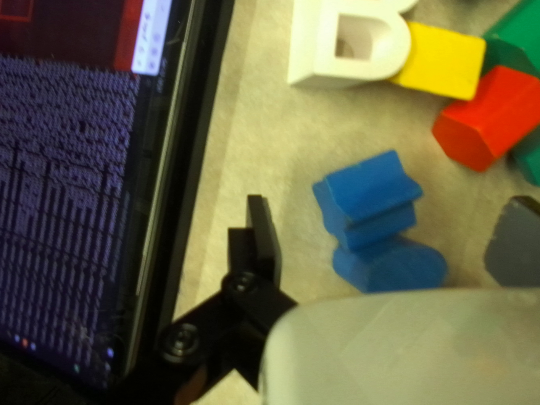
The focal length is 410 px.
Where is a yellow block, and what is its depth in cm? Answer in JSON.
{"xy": [444, 62], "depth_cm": 19.9}
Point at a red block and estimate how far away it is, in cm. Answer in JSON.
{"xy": [495, 119], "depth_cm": 20.5}
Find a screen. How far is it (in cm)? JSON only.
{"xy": [21, 206], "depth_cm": 23.8}
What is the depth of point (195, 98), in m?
0.213
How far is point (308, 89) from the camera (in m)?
0.228
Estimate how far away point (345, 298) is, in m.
0.081
